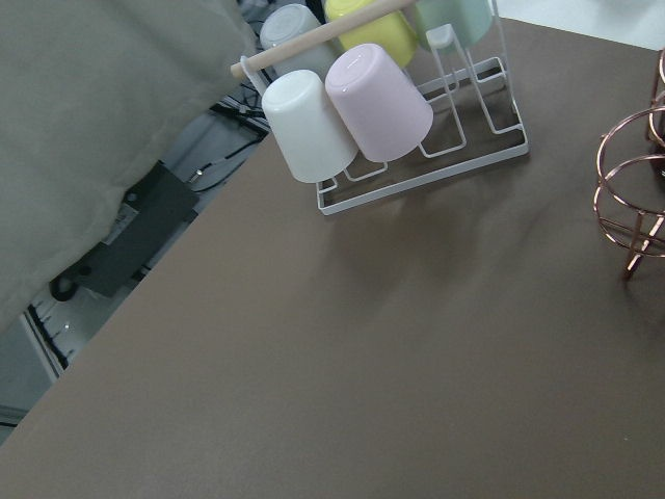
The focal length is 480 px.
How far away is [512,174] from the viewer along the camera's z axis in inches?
19.16

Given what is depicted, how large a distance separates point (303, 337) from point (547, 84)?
0.376m

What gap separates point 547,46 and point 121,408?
0.645 metres

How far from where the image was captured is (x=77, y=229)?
1.031 m

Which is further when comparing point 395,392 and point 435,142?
point 435,142

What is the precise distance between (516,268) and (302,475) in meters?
0.267

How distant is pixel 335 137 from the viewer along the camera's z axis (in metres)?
0.445

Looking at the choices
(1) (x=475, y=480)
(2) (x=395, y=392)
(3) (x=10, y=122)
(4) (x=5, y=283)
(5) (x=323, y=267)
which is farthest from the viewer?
(4) (x=5, y=283)

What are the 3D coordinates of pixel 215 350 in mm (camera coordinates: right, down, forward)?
(-132, 111, 544)

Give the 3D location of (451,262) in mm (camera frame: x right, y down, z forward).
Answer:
(115, 10, 468)

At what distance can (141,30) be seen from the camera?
0.944 m

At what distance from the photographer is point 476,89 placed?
547 mm

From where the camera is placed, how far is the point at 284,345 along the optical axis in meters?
0.506

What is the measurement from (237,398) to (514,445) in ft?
0.892

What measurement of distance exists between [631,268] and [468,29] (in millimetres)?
252

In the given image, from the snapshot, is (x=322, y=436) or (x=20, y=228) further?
(x=20, y=228)

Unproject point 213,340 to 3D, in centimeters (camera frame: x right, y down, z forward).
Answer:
(-13.7, 10.1, 55.3)

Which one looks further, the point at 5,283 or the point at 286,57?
the point at 5,283

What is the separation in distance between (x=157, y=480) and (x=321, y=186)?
0.368m

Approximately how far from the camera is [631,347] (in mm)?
367

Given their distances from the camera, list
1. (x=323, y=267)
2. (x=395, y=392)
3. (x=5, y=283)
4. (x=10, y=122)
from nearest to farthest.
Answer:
(x=395, y=392) → (x=323, y=267) → (x=10, y=122) → (x=5, y=283)

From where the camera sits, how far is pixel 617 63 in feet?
1.628

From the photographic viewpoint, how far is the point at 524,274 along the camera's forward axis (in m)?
0.431
